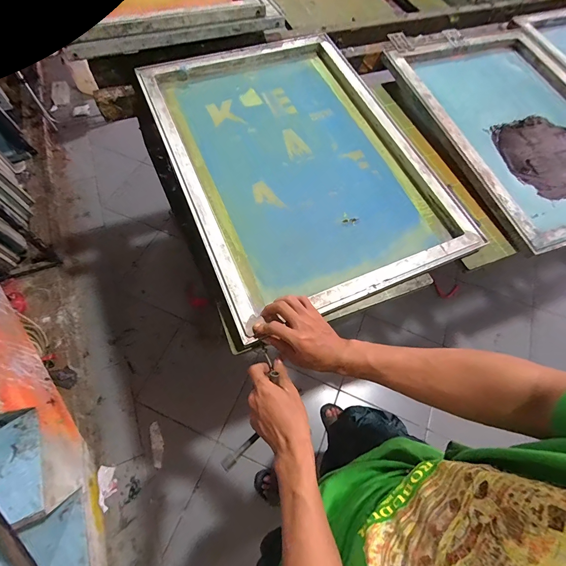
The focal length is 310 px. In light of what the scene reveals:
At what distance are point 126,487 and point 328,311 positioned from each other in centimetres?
127.7

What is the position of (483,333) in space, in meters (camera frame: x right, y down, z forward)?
(1.086, 0.277, 1.657)

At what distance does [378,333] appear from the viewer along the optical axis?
5.151ft

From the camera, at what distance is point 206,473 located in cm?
124.7

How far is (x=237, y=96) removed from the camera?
2.587 ft

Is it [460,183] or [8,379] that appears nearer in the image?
[460,183]

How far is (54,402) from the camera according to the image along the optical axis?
1.147 metres

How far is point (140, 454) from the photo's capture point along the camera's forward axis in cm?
130.5

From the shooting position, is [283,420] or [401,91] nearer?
[283,420]

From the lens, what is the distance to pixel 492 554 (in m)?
0.238

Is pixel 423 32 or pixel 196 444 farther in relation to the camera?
pixel 196 444

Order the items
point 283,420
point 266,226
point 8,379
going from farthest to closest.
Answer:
point 8,379
point 266,226
point 283,420

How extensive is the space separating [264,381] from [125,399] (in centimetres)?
123.5

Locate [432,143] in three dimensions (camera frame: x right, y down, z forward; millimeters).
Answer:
(395, -370, 808)

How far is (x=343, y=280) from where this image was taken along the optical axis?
575 millimetres

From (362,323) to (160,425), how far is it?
1067mm

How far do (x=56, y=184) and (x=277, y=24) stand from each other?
6.074ft

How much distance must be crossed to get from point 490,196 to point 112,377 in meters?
1.600

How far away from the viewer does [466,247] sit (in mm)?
612

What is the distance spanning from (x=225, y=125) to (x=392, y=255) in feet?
1.663

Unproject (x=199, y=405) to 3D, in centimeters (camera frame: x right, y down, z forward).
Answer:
(-38.2, 56.1, 139.7)

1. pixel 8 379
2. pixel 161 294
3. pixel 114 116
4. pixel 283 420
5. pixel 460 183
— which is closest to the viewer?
pixel 283 420

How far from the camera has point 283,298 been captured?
1.637 ft
